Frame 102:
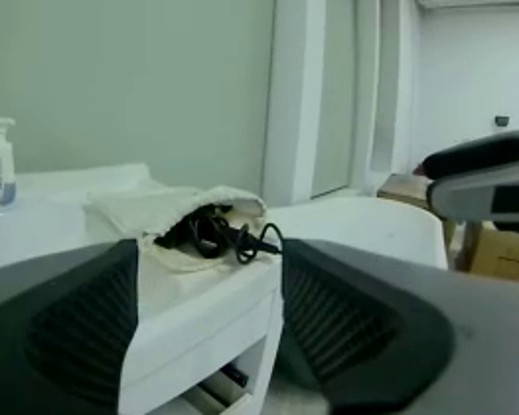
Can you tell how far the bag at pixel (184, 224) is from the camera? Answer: It's roughly 49.9 centimetres from the lens.
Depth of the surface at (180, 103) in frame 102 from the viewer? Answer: About 99.4 centimetres.
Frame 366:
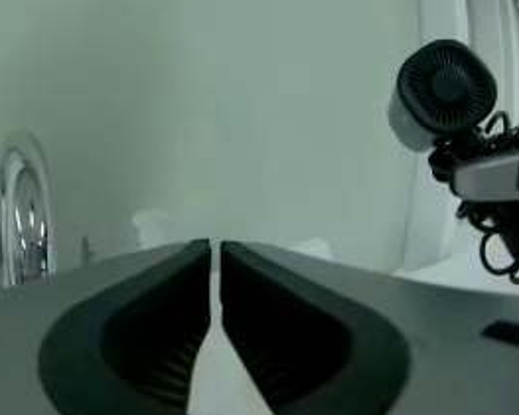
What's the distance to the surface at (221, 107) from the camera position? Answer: About 54.8 centimetres.
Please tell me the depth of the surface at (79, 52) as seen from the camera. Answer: Around 35.8 centimetres.
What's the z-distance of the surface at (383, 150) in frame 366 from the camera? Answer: Roughly 99.3 centimetres from the viewpoint.
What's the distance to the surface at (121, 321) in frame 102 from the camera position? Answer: About 9.3 centimetres from the camera.
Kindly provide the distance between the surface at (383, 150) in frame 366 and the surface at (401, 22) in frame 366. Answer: Best guess: 49.8 centimetres.
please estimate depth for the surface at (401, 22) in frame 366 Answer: That's 93.4 centimetres.
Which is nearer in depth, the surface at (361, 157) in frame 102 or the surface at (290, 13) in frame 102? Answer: The surface at (290, 13) in frame 102, it seems.
